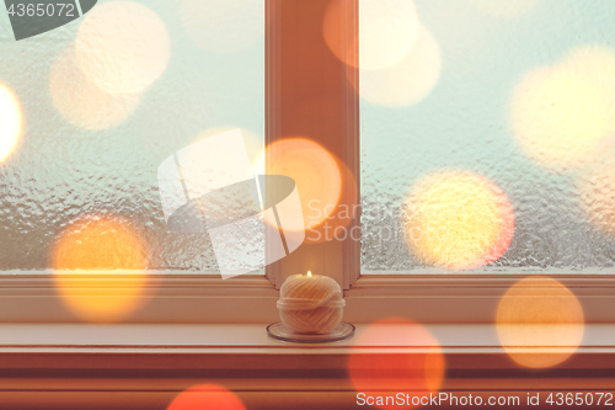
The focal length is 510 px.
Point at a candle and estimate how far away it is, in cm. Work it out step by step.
Location: (310, 303)
Opposite edges: (279, 298), (342, 309)
Size in pixels = sqrt((342 - 279)^2 + (309 - 298)^2) = 64 px
Real size ≈ 7.5 cm
Distance from the camera = focal length * real size / size in pixels = 510 * 7.5 / 64 = 59.8 cm
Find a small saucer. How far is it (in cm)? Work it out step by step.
Location: (310, 339)
Opposite edges: (267, 334), (353, 334)
Size in pixels = 353 - 267 = 86 px
Real size ≈ 10.6 cm
Distance from the camera = focal length * real size / size in pixels = 510 * 10.6 / 86 = 62.9 cm
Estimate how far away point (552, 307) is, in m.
0.722
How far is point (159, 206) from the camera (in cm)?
75.6
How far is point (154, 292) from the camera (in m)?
0.723
